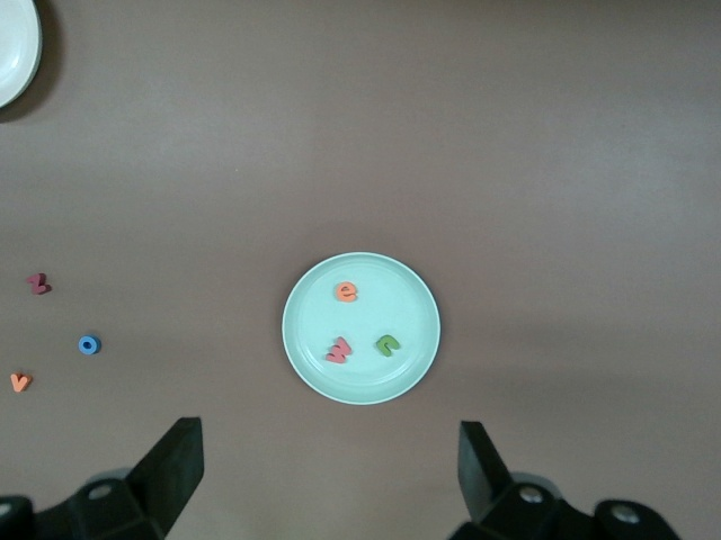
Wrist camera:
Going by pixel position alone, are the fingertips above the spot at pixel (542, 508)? Yes.
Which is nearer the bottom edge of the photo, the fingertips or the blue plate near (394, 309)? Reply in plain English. The fingertips are nearer the bottom of the photo than the blue plate near (394, 309).
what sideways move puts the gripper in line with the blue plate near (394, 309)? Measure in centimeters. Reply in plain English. To line the gripper up with the blue plate near (394, 309), it needs to move 5.5 centimeters to the right.
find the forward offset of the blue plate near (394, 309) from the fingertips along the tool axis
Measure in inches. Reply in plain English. The along-axis distance from the fingertips to the blue plate near (394, 309) works out to 15.6 inches.
